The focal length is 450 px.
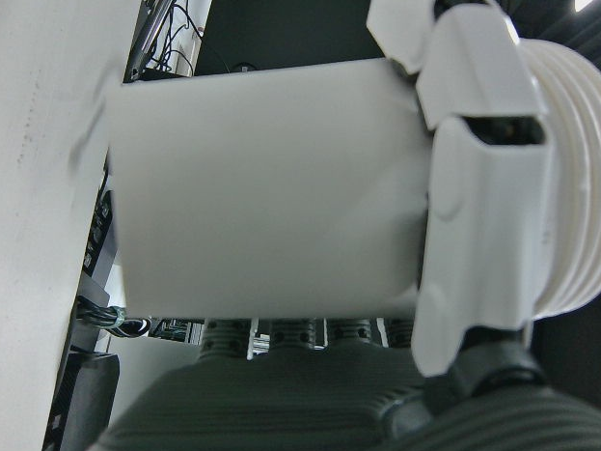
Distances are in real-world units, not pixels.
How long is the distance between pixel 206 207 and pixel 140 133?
0.070 ft

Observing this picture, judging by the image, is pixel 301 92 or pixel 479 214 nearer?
pixel 479 214

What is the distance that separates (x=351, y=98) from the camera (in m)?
0.09

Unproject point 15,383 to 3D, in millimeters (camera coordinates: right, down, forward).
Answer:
(-209, 116, 326)

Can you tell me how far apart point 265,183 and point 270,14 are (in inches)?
25.27

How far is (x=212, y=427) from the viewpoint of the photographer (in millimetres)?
82

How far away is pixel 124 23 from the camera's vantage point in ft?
1.36

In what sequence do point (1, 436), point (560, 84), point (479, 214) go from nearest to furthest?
point (479, 214) → point (560, 84) → point (1, 436)

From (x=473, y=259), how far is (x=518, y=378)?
1.9 centimetres

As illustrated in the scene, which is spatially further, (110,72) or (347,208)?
(110,72)

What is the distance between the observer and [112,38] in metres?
0.39

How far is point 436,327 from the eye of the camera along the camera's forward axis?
77mm

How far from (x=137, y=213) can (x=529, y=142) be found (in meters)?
0.08

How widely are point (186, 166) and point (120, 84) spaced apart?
0.39m

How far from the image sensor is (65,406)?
496 mm

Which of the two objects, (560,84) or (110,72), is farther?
(110,72)

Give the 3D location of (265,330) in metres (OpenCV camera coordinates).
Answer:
(-0.011, 0.034, 0.145)

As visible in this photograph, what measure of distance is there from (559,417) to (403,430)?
0.080 feet

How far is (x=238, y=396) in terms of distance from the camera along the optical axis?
3.53 inches

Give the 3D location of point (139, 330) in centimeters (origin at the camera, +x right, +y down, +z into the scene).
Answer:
(-21.9, 14.3, 60.7)

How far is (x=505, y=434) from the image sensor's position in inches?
2.45

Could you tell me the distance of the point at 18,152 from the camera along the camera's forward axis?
11.20 inches

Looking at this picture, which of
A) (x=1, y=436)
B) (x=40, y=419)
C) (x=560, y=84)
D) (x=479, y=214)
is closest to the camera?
(x=479, y=214)
